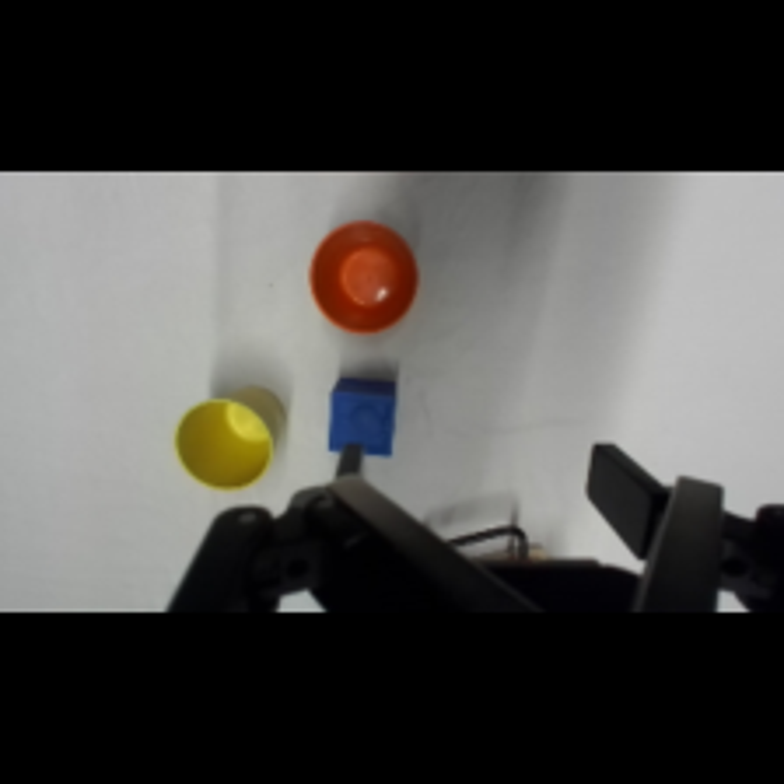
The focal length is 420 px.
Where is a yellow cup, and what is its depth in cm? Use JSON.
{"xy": [229, 442], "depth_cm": 41.2}
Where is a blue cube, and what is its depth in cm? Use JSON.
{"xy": [362, 411], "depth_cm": 37.7}
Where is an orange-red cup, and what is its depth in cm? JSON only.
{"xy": [362, 274], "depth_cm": 38.6}
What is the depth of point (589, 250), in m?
0.389
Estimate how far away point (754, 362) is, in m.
0.417
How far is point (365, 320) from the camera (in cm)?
36.8
